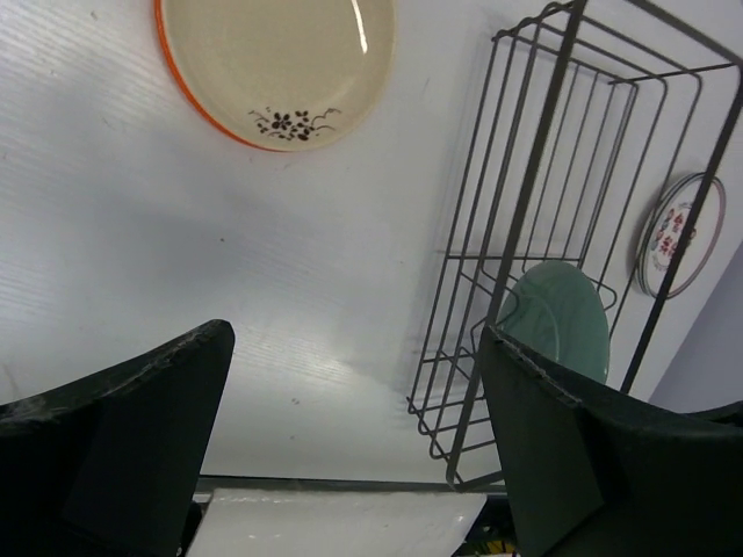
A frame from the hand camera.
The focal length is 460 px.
remaining stroke from the gripper tips to the rack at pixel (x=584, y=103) ... 35.7 cm
TCP advance needed to reach the teal plate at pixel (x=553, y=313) ... 12.3 cm
lateral gap from the jaws to the rack ... right: 22.2 cm
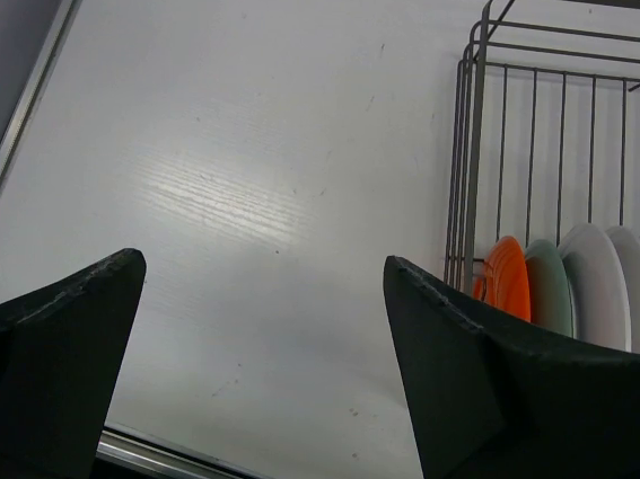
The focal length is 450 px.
remaining stroke from the gripper tips to the rack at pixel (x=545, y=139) ... 25.9 cm
lateral gap from the jaws to the rack ... right: 27.2 cm
